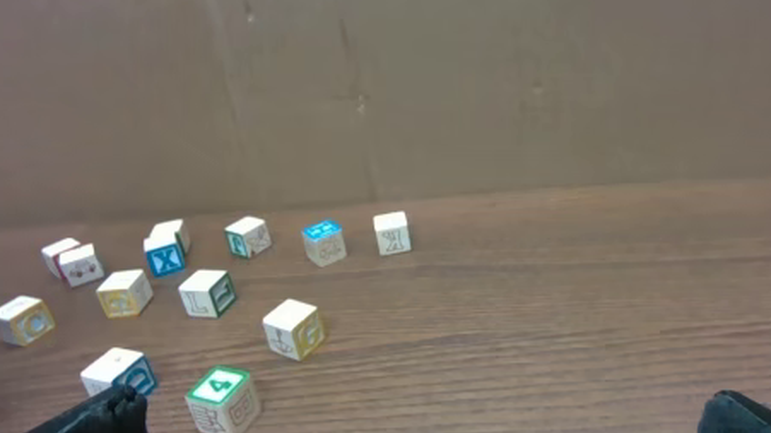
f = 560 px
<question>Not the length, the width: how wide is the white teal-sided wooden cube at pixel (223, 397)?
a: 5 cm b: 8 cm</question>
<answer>a: 5 cm</answer>
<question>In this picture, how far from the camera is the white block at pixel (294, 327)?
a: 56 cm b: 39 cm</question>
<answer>b: 39 cm</answer>
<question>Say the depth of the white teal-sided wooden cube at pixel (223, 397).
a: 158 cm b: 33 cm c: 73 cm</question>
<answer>b: 33 cm</answer>
